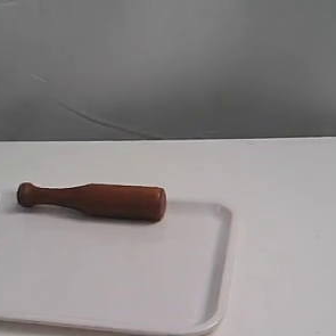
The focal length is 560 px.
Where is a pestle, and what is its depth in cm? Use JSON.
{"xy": [93, 202], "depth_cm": 54.6}
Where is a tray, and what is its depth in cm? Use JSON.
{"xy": [60, 279], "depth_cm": 46.8}
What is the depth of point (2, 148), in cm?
71.3
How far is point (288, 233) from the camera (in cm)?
51.6
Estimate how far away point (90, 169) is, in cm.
65.3
